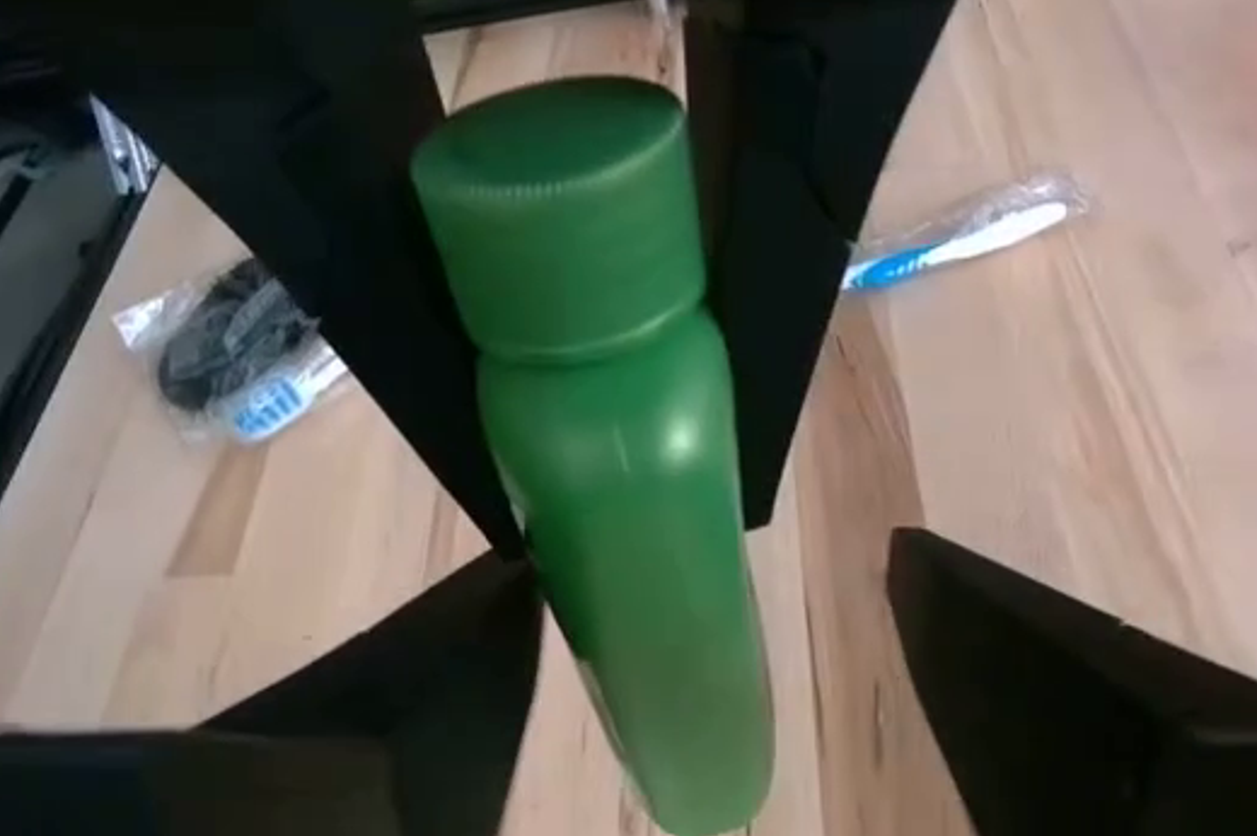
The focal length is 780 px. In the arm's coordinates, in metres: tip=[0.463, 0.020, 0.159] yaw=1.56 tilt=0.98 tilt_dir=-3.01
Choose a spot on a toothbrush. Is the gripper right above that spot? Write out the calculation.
Toothbrush: at (890, 269)
Where the gripper would land: (730, 555)
Gap right in the image ~ 0.058 m
Gap up in the image ~ 0.188 m
Image right, in the arm's axes = (cos(yaw), sin(yaw)) = (cos(1.56), sin(1.56)) = (0.011, 1.000)
Image up, in the arm's axes = (-sin(yaw), cos(yaw)) = (-1.000, 0.011)
Move = gap right * image right + gap up * image up = 0.058 * (0.011, 1.000) + 0.188 * (-1.000, 0.011) = (-0.187, 0.060) m
Goal = tip + move = (0.463, 0.020) + (-0.187, 0.060) = (0.276, 0.080) m
Length of the move = sqrt((-0.187)**2 + 0.060**2) = 0.196 m
Lined up (within 0.02 m)? 0.196 >= 0.02, so no
